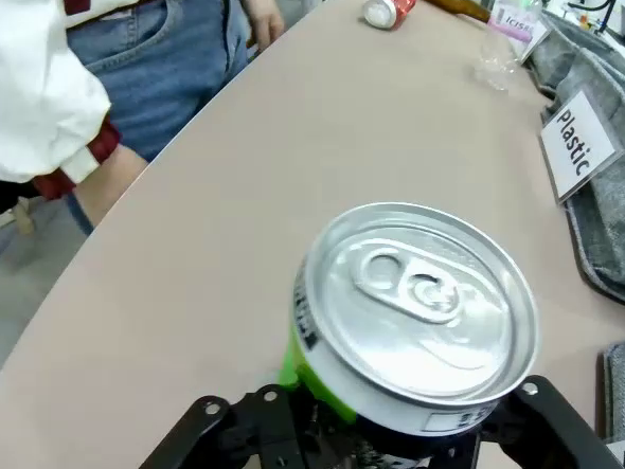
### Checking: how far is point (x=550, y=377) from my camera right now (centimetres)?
20 centimeters

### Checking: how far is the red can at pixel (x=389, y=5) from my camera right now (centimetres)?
46 centimeters

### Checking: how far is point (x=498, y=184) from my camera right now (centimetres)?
30 centimeters

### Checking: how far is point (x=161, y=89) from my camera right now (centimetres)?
38 centimeters

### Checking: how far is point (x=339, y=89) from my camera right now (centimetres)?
36 centimeters

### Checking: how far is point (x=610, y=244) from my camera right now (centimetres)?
23 centimeters

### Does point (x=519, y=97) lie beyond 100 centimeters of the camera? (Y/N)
N

